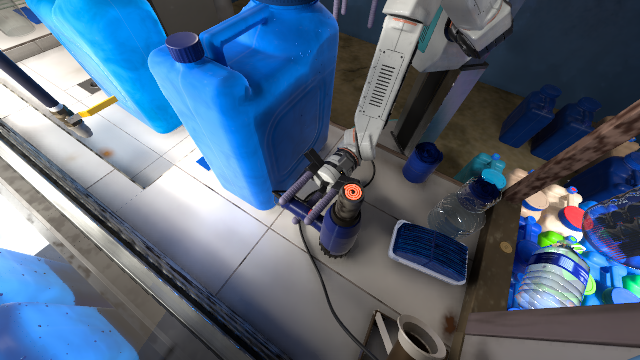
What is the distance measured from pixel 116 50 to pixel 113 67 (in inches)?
1.72

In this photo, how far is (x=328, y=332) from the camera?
0.434 metres

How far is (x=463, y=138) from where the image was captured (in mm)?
1914

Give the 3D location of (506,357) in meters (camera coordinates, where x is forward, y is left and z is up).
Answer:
(0.314, -0.259, -0.247)

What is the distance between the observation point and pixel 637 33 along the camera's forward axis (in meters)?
1.633

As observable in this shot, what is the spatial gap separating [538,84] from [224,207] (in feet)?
9.668

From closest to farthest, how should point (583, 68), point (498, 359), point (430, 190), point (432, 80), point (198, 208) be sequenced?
point (498, 359), point (198, 208), point (430, 190), point (432, 80), point (583, 68)

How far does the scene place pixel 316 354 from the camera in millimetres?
415

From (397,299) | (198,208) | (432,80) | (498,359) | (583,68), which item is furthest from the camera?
(583,68)

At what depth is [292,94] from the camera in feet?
1.261

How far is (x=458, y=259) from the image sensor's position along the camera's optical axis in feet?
1.541

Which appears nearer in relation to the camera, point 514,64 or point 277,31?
point 277,31

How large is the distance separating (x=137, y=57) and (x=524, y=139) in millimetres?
2410

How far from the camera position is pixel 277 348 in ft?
1.359

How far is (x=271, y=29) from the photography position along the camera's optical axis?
0.361 meters

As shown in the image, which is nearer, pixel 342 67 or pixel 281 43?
pixel 281 43

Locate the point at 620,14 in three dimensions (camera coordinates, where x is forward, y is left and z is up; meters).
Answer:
(1.615, -2.148, 1.183)

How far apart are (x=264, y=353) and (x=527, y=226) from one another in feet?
4.368

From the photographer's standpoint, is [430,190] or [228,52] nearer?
[228,52]

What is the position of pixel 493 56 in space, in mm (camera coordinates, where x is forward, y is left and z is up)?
(2163, -1661, 1182)

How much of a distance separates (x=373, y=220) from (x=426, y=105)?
2.830 feet

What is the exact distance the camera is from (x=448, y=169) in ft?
5.676

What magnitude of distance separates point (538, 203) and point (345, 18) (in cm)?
263.8
